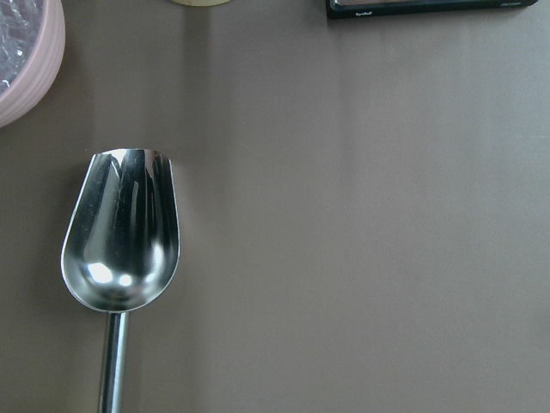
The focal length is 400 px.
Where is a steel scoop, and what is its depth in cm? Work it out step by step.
Position in the image: (121, 249)
Opposite edges: (60, 261), (162, 292)
Size in the image = √((162 - 60)² + (292 - 261)²) = 107 px
Real size ≈ 9.0 cm
Distance from the camera = focal length · real size / size in the image = 400 · 9.0 / 107 = 33.6 cm
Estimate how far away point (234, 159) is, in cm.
38.6
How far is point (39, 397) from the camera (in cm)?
36.6
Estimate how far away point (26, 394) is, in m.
0.36
